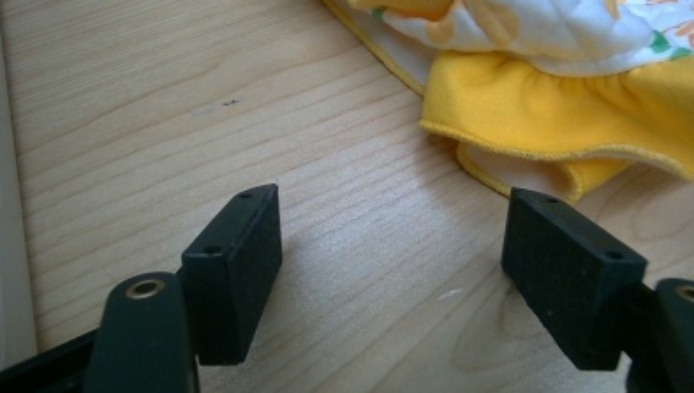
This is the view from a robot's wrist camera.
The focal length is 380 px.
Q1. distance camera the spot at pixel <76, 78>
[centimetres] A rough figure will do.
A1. About 14 centimetres from the camera.

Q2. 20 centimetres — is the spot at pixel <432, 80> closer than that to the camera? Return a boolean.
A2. true

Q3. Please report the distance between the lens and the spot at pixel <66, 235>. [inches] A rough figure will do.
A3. 4 inches, roughly.

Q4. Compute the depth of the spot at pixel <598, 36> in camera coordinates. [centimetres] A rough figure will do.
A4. That's 10 centimetres.

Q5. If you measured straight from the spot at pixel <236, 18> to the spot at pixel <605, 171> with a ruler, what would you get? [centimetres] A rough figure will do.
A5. 15 centimetres or so.

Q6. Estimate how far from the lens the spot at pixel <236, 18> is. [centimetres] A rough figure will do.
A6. Looks like 16 centimetres.

